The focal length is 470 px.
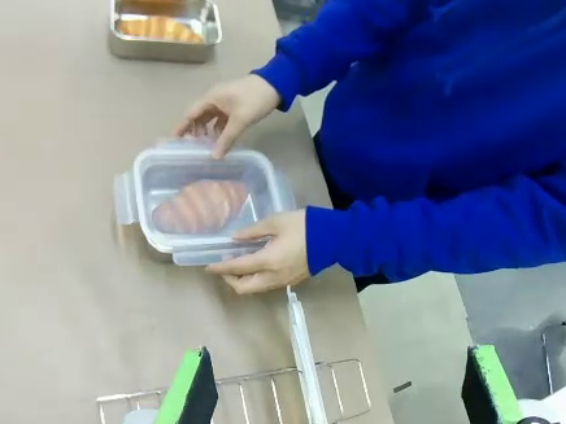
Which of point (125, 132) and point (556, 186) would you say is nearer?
point (556, 186)

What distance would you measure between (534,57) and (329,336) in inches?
17.60

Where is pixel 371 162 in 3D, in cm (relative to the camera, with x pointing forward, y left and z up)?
(66.8, -12.8, 7.1)

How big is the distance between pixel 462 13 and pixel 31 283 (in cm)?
61.1

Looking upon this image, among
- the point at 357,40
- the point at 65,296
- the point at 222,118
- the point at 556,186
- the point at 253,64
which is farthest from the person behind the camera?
the point at 253,64

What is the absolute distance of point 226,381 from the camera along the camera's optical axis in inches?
22.04

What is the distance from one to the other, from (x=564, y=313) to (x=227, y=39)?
2291mm

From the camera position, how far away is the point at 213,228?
2.058ft

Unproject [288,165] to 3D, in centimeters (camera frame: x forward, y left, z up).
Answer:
(75.0, -0.9, 7.5)

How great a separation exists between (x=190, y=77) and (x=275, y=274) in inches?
15.59

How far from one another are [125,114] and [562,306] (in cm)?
242.1

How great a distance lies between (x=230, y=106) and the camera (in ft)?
1.94

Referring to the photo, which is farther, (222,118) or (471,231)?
(222,118)

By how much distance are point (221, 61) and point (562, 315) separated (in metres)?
2.27

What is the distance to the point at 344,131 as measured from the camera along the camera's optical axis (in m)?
0.71

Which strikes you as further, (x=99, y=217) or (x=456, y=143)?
(x=99, y=217)

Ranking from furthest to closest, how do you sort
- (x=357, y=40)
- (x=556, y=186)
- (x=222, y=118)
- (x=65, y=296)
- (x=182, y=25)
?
1. (x=182, y=25)
2. (x=222, y=118)
3. (x=357, y=40)
4. (x=65, y=296)
5. (x=556, y=186)

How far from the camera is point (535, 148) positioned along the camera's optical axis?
47.4cm

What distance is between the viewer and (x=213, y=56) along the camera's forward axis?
800 millimetres

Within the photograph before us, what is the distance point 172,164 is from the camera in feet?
1.98

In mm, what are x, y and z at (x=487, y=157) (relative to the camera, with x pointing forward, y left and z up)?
(521, -242, 65)

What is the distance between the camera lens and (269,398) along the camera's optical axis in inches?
22.44

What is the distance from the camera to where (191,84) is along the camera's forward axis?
0.75 m
